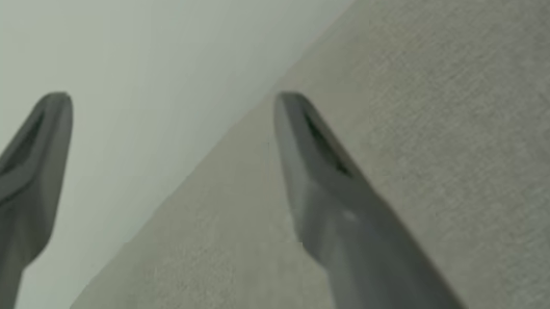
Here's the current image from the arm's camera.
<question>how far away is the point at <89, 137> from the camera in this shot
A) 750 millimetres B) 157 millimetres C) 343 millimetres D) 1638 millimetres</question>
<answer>A) 750 millimetres</answer>
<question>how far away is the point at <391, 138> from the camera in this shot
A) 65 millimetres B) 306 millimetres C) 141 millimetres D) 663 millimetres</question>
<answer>B) 306 millimetres</answer>
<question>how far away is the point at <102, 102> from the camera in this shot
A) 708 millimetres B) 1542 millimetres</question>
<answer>A) 708 millimetres</answer>
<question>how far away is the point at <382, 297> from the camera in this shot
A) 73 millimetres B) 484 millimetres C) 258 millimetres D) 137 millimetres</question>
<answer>A) 73 millimetres</answer>
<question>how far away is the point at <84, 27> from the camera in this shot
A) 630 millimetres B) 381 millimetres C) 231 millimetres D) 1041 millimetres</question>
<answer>A) 630 millimetres</answer>
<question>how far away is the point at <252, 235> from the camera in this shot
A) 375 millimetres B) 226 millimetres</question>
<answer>A) 375 millimetres</answer>
